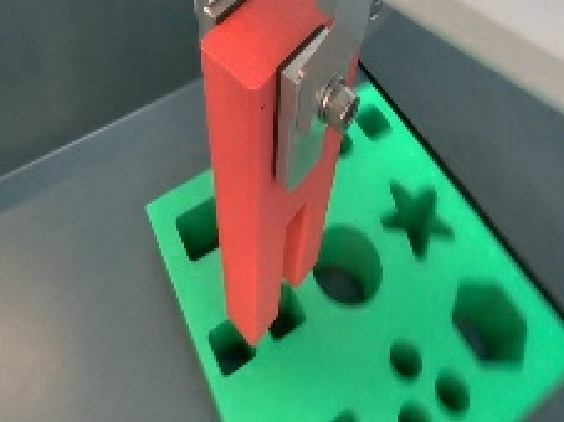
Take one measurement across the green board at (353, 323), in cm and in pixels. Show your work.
Real size ≈ 22.8 cm
Edges: (214, 400), (497, 244)
Size in the image = √((497 − 214)² + (400 − 244)²) = 323 px
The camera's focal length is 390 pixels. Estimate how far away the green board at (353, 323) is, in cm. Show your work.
Distance from the camera = focal length × real size / size in the image = 390 × 22.8 / 323 = 27.5 cm
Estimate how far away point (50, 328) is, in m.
0.317
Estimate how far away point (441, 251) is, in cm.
29.0
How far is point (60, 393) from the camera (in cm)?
29.4
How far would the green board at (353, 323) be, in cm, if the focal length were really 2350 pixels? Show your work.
Distance from the camera = focal length × real size / size in the image = 2350 × 22.8 / 323 = 165.9 cm
